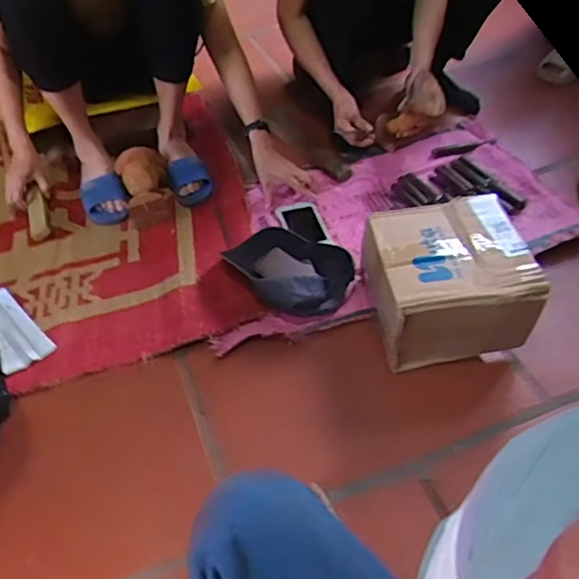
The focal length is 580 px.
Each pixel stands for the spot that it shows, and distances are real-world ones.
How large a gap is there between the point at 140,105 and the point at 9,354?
63.5 cm

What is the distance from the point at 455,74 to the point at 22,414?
1309 mm

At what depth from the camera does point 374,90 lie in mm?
1530

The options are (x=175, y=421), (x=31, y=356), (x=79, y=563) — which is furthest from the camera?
(x=31, y=356)

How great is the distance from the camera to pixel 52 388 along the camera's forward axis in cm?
94.8

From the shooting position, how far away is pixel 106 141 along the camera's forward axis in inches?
57.21

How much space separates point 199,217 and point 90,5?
43.9 cm

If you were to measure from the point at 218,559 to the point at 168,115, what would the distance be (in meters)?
1.048

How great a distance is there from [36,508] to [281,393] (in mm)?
386

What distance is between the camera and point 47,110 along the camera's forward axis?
51.09 inches

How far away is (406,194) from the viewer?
1235mm

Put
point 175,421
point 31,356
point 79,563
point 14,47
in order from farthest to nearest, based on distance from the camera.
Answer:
point 14,47
point 31,356
point 175,421
point 79,563

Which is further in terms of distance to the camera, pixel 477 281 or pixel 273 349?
pixel 273 349

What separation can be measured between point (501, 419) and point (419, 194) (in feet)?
1.756

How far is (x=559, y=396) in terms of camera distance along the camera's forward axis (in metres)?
0.894

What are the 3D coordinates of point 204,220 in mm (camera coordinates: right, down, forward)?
(-173, -142, 1197)

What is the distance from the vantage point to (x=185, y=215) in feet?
3.989

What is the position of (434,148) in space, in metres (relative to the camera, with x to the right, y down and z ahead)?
(0.329, -0.321, 1.330)

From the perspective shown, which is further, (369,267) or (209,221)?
(209,221)

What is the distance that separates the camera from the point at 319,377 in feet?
3.114

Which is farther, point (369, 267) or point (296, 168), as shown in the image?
point (296, 168)

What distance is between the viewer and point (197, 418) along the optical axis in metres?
0.911

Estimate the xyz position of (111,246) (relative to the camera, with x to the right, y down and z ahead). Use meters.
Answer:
(-0.362, -0.089, 1.191)
